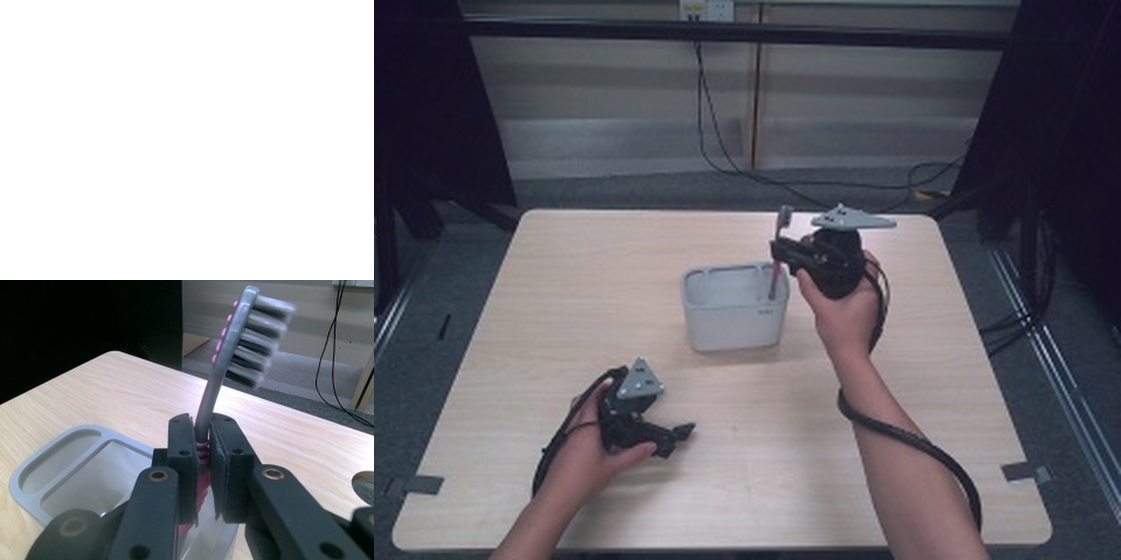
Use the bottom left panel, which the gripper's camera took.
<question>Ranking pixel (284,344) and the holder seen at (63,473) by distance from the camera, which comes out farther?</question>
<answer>Pixel (284,344) lies farther out.</answer>
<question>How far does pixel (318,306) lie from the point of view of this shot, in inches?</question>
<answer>The camera is 47.2 inches from pixel (318,306).</answer>
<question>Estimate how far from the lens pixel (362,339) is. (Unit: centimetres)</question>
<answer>The camera is 118.3 centimetres from pixel (362,339).</answer>
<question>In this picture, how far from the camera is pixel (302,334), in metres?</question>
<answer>1.321 metres from the camera.</answer>
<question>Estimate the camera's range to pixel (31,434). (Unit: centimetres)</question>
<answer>Roughly 38.2 centimetres.</answer>
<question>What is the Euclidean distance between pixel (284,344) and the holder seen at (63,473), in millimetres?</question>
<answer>Roughly 1457 millimetres.</answer>
